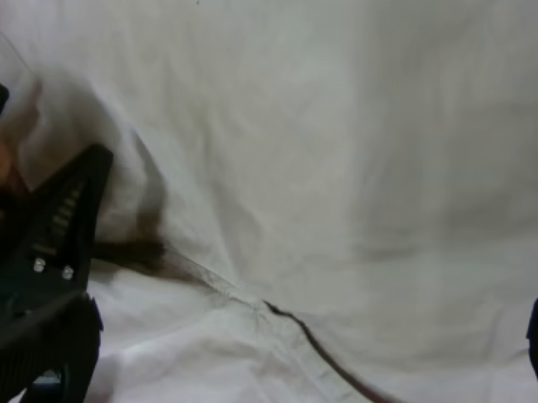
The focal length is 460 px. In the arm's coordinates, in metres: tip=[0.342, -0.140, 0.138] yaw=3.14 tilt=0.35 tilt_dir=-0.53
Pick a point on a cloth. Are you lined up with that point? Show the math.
Cloth: at (429, 135)
Where the gripper would land: (403, 146)
Offset right in the image: about 0.012 m
Offset up in the image: about 0.007 m
Image right, in the arm's axes = (cos(yaw), sin(yaw)) = (cos(3.14), sin(3.14)) = (-1.000, 0.002)
Image up, in the arm's axes = (-sin(yaw), cos(yaw)) = (-0.002, -1.000)
Move = offset right * image right + offset up * image up = 0.012 * (-1.000, 0.002) + 0.007 * (-0.002, -1.000) = (-0.012, -0.007) m
Goal = tip + move = (0.342, -0.140) + (-0.012, -0.007) = (0.330, -0.147) m
Length of the move = sqrt((-0.012)^2 + (-0.007)^2) = 0.014 m
Lined up (within 0.02 m)? 0.014 < 0.02, so yes
